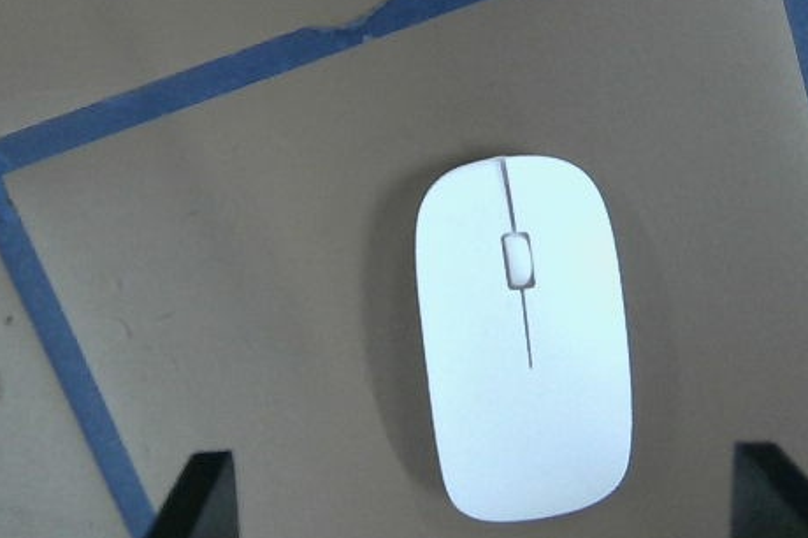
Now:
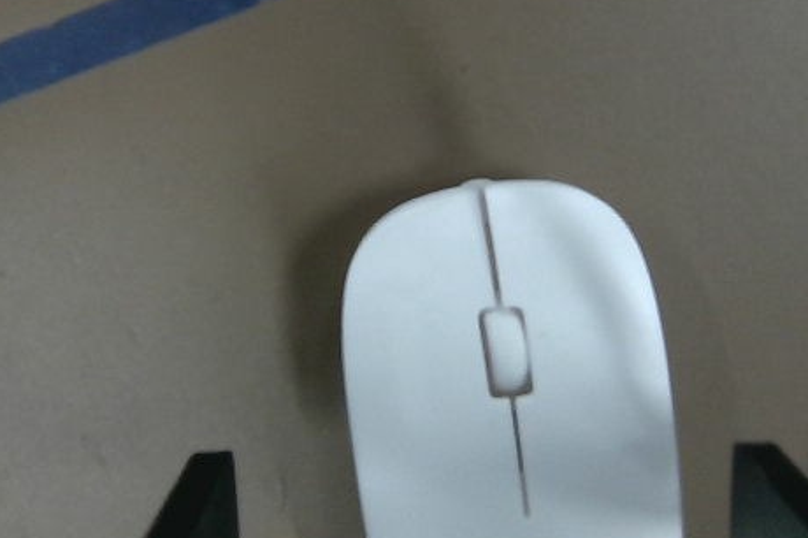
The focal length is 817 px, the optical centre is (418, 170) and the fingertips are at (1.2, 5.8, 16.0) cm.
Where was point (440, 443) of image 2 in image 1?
[475, 318]
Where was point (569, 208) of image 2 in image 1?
[559, 172]
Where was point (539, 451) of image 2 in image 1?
[539, 323]
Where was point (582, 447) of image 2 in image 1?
[566, 323]
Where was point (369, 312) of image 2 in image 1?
[432, 235]
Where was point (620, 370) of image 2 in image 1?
[590, 275]
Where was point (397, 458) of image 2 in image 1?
[449, 326]
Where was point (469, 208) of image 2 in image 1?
[495, 172]
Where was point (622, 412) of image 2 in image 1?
[591, 302]
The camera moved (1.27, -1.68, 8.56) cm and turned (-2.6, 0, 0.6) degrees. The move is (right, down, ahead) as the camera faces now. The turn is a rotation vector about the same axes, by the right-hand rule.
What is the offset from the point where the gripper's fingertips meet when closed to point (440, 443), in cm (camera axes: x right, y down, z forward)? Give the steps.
Same point in image 1: (475, 318)
Lens distortion: small
Without the rotation = (475, 318) rotated by (2.6, 0, -0.6) degrees = (476, 279)
Disparity in y = 279 − 443 = -164 px
Pixels from centre = 279 − 170 = 109 px
Depth = (focal length × move down − pixels from centre × move ahead) / disparity = (817 × (-1.68) − 109 × 8.56) / (-164) = (-1372.56 − 933.04) / (-164) = -2305.6 / (-164) = 14.1 cm
Right of the camera = (x − centre x) × depth / focal length = (440 − 418) × 14.1 / 817 = 0.4 cm
Down from the camera = (y − centre y) × depth / focal length = (443 − 170) × 14.1 / 817 = 4.7 cm
Offset = (right, down, depth) − fingertips = (0.4, 4.7, 14.1) − (1.2, 5.8, 16.0) = (-0.8, -1.1, -1.9) cm
Is that point where the fingertips would close? maybe
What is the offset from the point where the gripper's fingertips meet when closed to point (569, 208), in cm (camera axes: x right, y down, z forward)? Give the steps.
Same point in image 1: (559, 172)
Lens distortion: small
Without the rotation = (559, 172) rotated by (2.6, 0, -0.6) degrees = (559, 133)
Disparity in y = 133 − 208 = -75 px
Pixels from centre = 133 − 170 = -37 px
Depth = (focal length × move down − pixels from centre × move ahead) / disparity = (817 × (-1.68) − (-37) × 8.56) / (-75) = (-1372.56 − (-316.72)) / (-75) = -1055.84 / (-75) = 14.1 cm
Right of the camera = (x − centre x) × depth / focal length = (569 − 418) × 14.1 / 817 = 2.6 cm
Down from the camera = (y − centre y) × depth / focal length = (208 − 170) × 14.1 / 817 = 0.7 cm
Offset = (right, down, depth) − fingertips = (2.6, 0.7, 14.1) − (1.2, 5.8, 16.0) = (1.4, -5.1, -1.9) cm
Is that point where the fingertips would close? no
